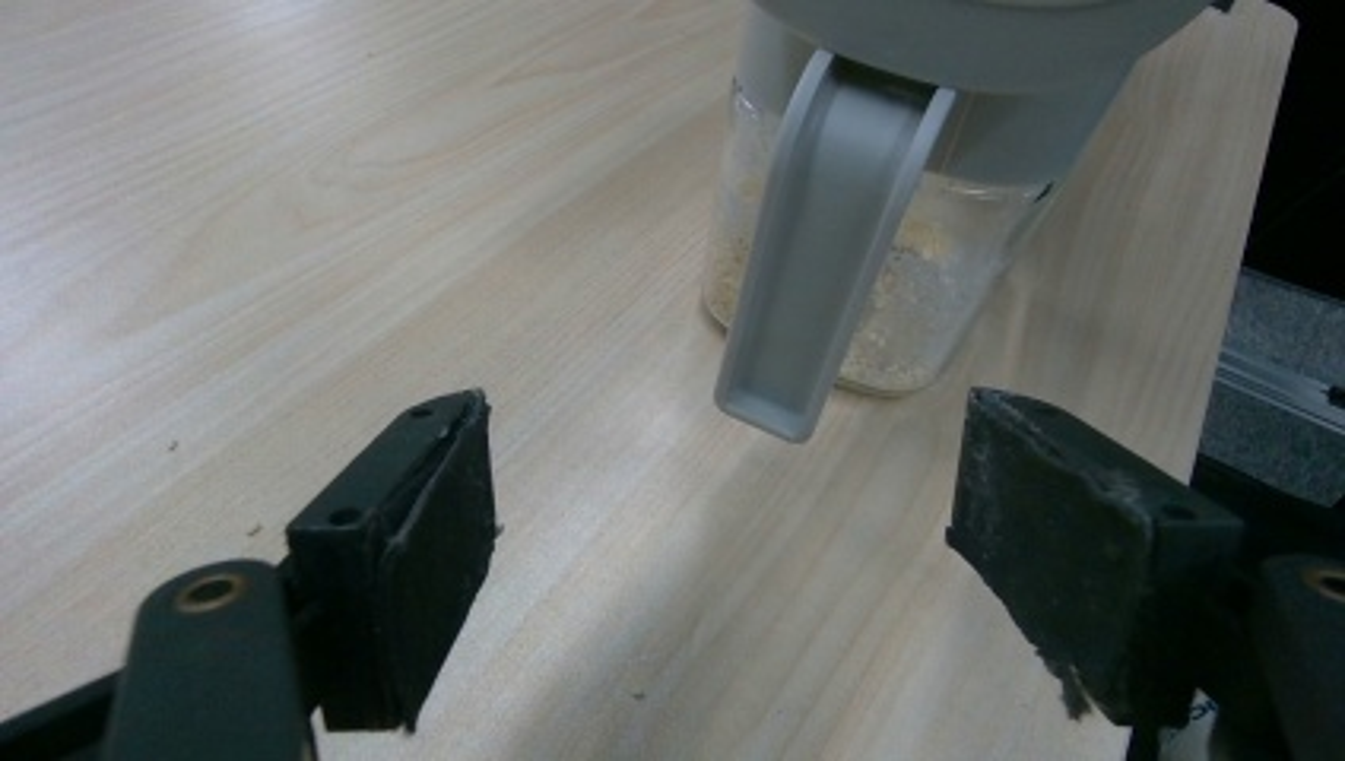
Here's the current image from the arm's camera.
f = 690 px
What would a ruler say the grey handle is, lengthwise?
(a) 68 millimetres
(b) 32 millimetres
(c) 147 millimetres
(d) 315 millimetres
a
